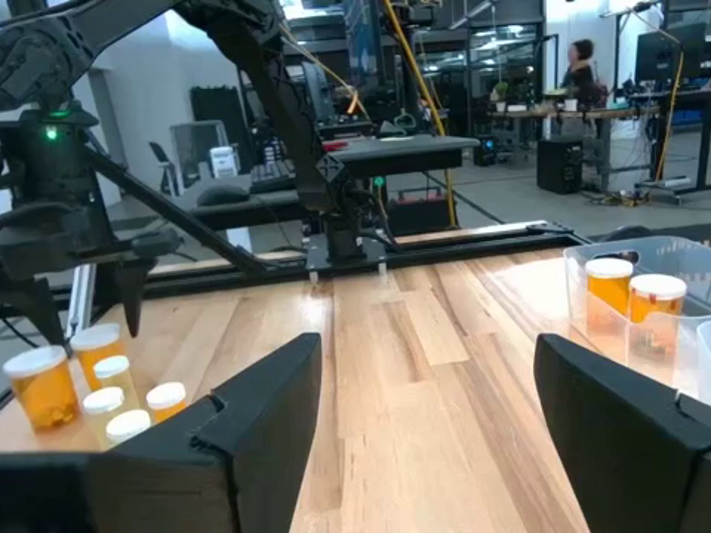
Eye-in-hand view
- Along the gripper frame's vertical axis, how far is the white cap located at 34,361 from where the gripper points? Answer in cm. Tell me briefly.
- The gripper should go 16.6 cm down.
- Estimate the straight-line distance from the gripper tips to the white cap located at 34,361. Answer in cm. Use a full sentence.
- The separation between the fingertips and the white cap located at 34,361 measures 44.8 cm.
